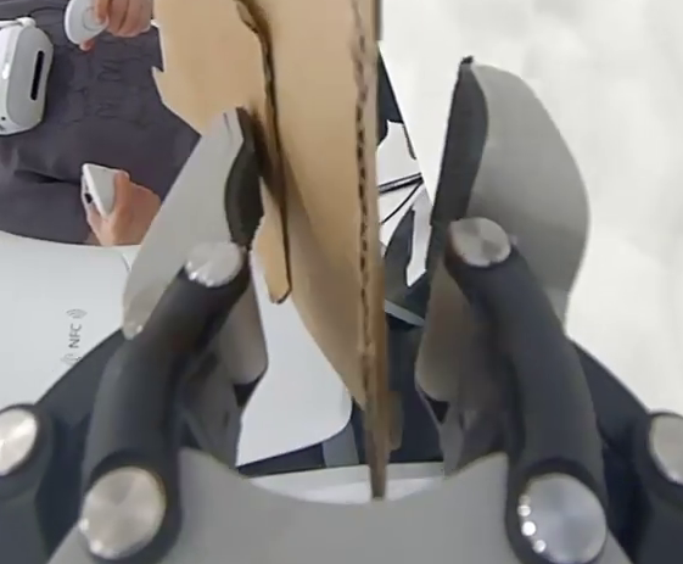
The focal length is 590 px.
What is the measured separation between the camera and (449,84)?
0.394m

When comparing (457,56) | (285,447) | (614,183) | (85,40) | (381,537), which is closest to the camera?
(381,537)

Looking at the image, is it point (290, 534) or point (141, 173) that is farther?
point (141, 173)

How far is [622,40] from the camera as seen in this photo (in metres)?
0.251

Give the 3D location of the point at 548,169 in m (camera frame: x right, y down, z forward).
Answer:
(0.034, -0.018, 0.093)

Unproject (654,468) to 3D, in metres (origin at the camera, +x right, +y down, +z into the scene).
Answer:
(0.037, 0.022, 0.074)

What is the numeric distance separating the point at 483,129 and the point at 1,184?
2.938ft

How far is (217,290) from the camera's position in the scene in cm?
8.6

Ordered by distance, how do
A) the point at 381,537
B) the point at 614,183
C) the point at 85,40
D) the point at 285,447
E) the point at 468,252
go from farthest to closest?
1. the point at 85,40
2. the point at 285,447
3. the point at 614,183
4. the point at 468,252
5. the point at 381,537

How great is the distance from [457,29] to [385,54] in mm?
114

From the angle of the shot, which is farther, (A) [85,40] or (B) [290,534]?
(A) [85,40]

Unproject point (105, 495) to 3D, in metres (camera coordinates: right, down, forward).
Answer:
(-0.024, 0.021, 0.067)

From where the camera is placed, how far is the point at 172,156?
0.865m

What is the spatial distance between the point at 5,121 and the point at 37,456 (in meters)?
0.837

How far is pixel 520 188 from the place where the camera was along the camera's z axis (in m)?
0.093

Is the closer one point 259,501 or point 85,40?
point 259,501

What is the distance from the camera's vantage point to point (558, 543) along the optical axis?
63 millimetres

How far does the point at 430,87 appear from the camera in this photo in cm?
41.9

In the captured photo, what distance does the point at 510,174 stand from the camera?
9.3cm

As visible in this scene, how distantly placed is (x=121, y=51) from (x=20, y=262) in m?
0.543

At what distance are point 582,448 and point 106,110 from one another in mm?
886

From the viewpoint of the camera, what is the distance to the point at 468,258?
87 mm
